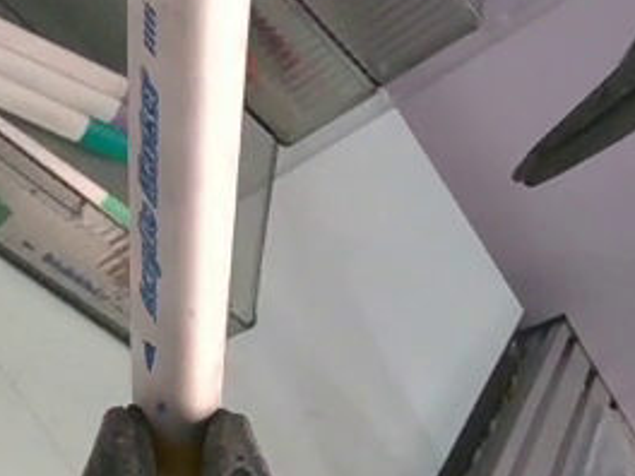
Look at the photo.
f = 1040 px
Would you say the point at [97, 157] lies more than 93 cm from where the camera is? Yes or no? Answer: no
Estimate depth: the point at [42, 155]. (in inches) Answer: 14 in
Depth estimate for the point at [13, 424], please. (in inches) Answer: 14 in
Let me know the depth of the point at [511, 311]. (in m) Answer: 0.73 m
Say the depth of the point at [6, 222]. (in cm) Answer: 37 cm
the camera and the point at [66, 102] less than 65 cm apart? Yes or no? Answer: yes
